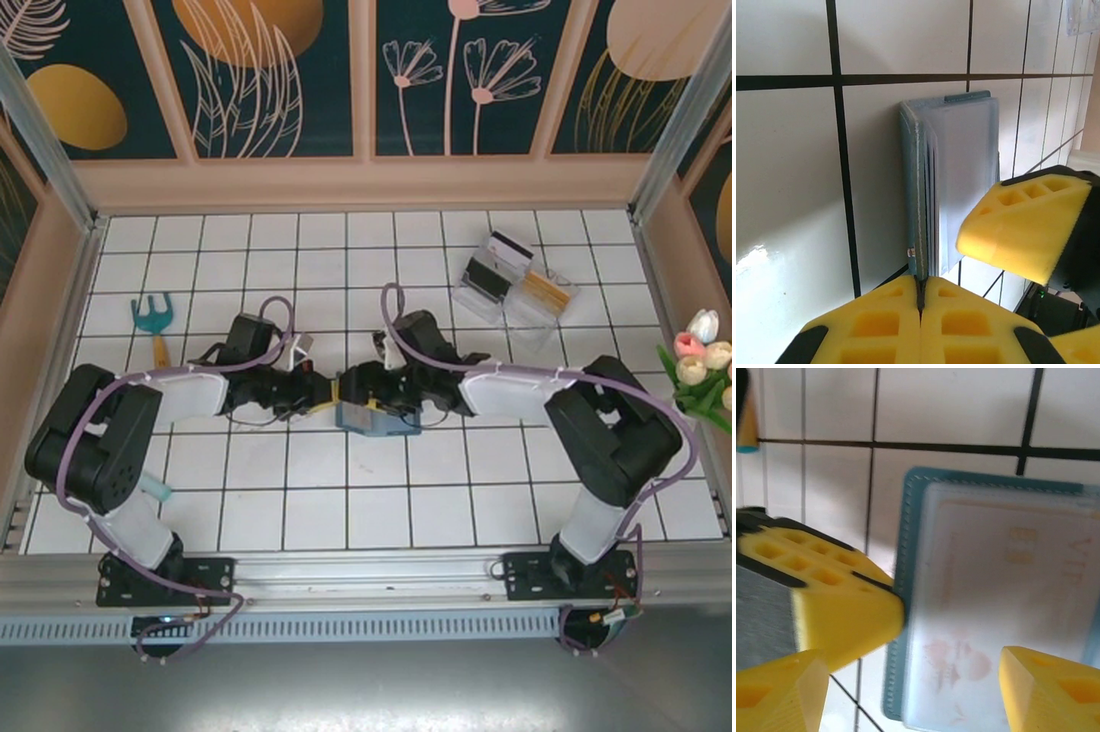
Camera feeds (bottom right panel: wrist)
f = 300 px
- hand-cam up/down offset from the gripper's centerline to the pale credit card located at <1020, 580>: 2 centimetres up
- the pale credit card located at <1020, 580> left-right relation to gripper: Right
- tool-frame move to the holder located at <910, 587>: 0 centimetres left, 1 centimetre up, 2 centimetres forward
